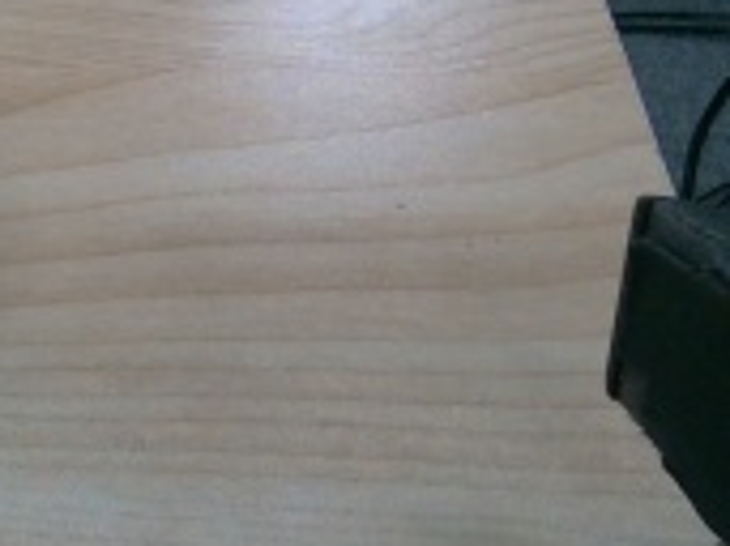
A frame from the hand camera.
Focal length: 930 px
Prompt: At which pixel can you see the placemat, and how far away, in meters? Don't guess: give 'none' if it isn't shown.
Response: none

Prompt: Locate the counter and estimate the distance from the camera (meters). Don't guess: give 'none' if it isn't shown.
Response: (x=228, y=2), 0.194 meters

